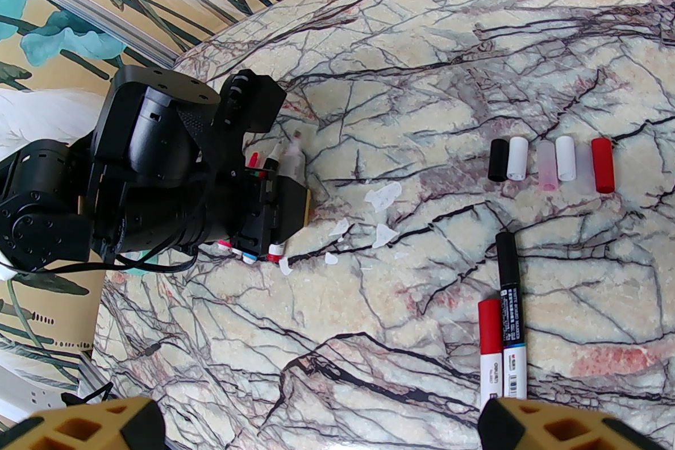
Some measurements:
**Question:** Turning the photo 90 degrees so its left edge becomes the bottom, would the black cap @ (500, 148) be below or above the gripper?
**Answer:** Above.

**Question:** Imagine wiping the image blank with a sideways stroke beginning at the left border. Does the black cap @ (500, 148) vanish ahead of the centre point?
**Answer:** No.

